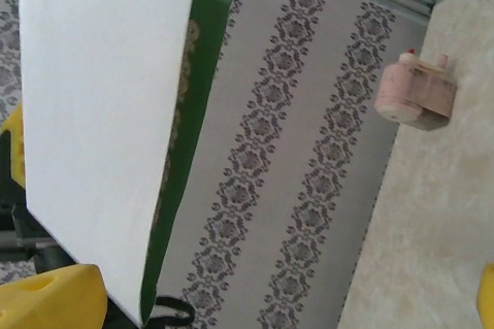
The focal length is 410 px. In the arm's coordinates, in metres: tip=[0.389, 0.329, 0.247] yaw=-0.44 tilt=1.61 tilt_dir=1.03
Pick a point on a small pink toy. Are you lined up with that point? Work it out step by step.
Small pink toy: at (417, 93)
Where the gripper would land, going straight down: right of the image
Gap right in the image ~ 0.005 m (measured in the arm's xy plane; from this camera angle, the point appears left of the landing spot)
Gap up in the image ~ 0.406 m
Image right, in the arm's axes = (cos(yaw), sin(yaw)) = (cos(-0.44), sin(-0.44)) = (0.905, -0.426)
Image up, in the arm's axes = (-sin(yaw), cos(yaw)) = (0.426, 0.905)
Move = gap right * image right + gap up * image up = 0.005 * (0.905, -0.426) + 0.406 * (0.426, 0.905) = (0.177, 0.365) m
New position = tip + move = (0.389, 0.329) + (0.177, 0.365) = (0.566, 0.694) m
Length of the move = sqrt(0.177**2 + 0.365**2) = 0.406 m
Lined up (within 0.02 m)? 0.406 >= 0.02, so no
